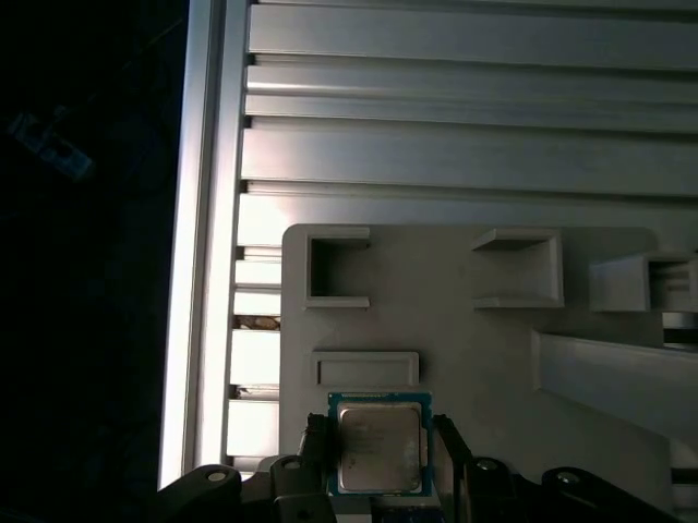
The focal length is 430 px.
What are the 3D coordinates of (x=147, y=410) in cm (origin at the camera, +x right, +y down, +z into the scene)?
(-49.6, 35.2, 105.4)

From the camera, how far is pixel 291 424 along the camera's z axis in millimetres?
237

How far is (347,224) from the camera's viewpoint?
249 mm

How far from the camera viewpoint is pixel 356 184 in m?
0.257

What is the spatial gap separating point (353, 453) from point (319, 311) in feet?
0.339

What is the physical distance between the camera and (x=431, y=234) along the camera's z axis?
0.246 meters

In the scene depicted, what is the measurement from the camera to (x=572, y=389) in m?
0.204

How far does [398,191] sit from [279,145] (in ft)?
0.249

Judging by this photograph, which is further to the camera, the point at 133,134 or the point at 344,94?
the point at 133,134

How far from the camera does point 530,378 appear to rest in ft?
0.789

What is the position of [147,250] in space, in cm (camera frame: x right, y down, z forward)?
(-50.9, -4.4, 108.6)

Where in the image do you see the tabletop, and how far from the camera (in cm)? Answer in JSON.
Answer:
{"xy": [457, 154], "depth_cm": 25.8}

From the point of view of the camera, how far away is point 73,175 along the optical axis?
3.534 ft

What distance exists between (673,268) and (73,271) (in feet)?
3.975

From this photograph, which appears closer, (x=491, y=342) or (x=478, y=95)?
(x=491, y=342)

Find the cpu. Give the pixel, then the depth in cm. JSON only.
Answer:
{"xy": [380, 448], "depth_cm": 14.8}

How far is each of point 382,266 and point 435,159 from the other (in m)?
0.073

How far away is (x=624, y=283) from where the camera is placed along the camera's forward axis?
218mm

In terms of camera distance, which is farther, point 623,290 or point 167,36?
point 167,36

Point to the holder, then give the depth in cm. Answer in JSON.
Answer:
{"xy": [457, 327], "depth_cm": 24.2}
